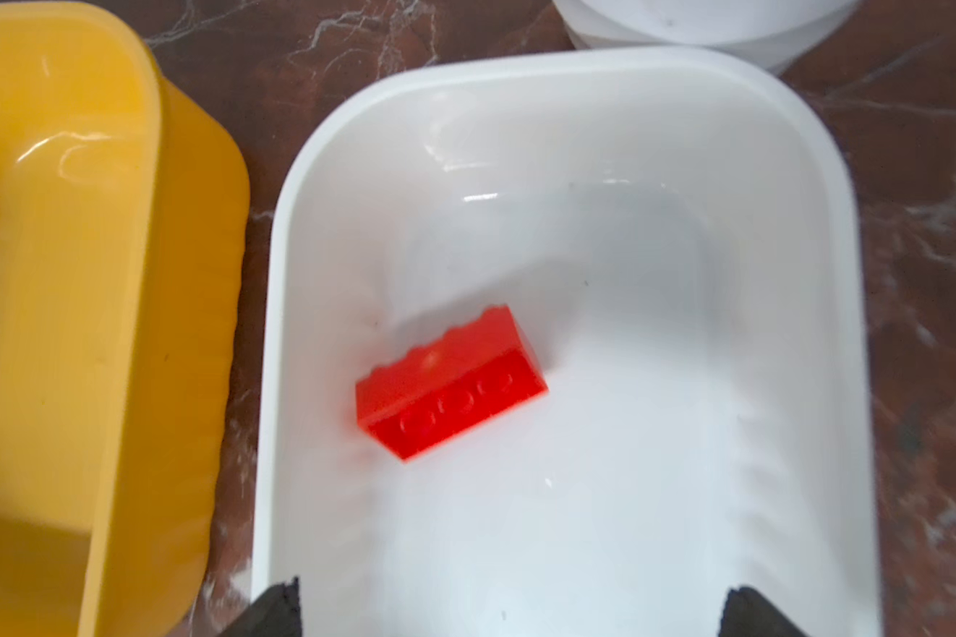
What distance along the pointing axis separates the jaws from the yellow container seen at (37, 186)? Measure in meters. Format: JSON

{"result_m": 0.19}

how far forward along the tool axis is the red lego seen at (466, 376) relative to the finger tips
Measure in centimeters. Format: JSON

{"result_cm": 8}

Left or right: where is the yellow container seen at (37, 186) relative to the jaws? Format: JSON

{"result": "left"}

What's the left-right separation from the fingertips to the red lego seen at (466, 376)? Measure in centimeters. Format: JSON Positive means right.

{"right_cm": -1}

